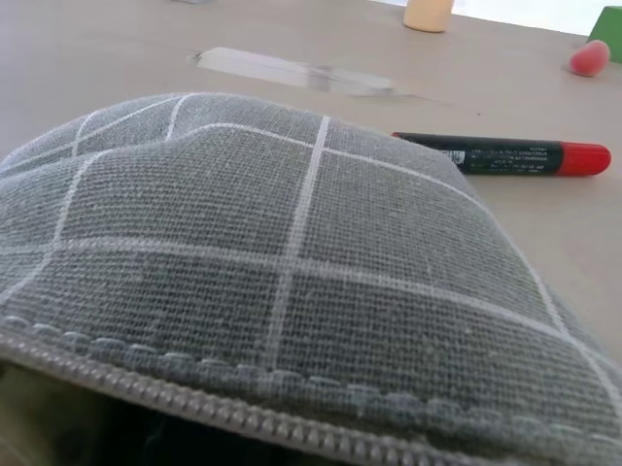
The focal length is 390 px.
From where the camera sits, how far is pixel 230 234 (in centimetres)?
6.5

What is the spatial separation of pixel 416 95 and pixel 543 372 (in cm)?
27.6

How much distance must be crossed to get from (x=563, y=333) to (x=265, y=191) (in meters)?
0.060

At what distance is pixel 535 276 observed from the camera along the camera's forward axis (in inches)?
3.06

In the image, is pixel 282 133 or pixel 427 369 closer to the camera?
pixel 427 369

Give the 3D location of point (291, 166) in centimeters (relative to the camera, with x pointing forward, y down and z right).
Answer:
(7.9, -1.4, -0.3)

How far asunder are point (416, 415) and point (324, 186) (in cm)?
4.3

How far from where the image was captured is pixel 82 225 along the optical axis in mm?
67

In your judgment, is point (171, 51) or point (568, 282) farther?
point (171, 51)

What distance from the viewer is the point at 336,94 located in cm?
29.0

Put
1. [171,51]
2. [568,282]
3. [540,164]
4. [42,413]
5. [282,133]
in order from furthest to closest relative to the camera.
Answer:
[171,51] > [540,164] > [568,282] > [282,133] > [42,413]

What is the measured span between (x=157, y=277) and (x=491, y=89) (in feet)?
1.123

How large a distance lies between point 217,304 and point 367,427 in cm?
2.9

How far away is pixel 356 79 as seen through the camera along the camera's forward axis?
0.321 m

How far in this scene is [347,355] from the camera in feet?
0.199

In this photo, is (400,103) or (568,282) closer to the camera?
(568,282)

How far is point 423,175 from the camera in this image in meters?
0.089

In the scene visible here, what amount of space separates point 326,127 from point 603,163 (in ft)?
0.664

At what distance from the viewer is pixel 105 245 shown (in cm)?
6.4

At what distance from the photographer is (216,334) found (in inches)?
2.31

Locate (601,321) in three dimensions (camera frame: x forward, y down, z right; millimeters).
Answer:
(136, 32, 105)

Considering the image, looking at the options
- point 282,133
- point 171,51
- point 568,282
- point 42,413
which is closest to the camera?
point 42,413

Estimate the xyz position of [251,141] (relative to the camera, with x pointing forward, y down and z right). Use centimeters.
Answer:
(8.4, -2.0, -1.2)
